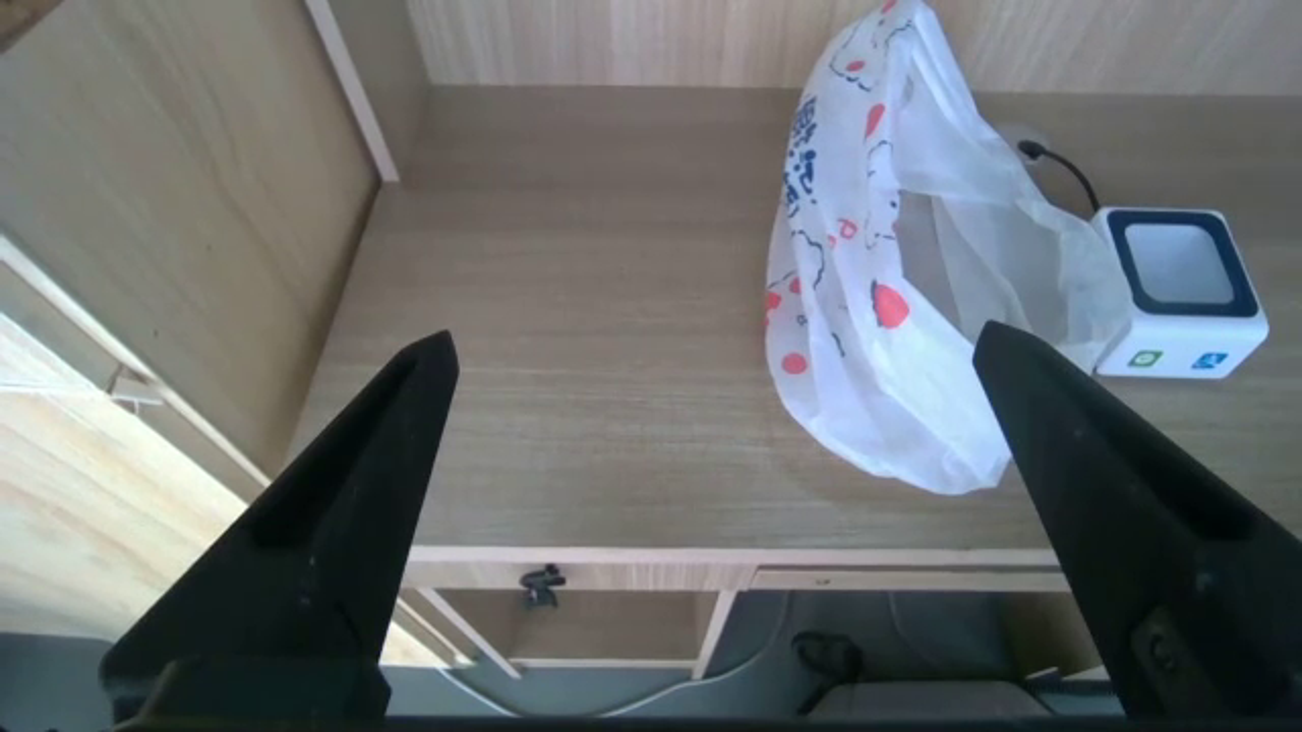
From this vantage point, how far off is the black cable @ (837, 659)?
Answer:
Around 105.3 cm
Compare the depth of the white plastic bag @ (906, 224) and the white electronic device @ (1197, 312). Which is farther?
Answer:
The white plastic bag
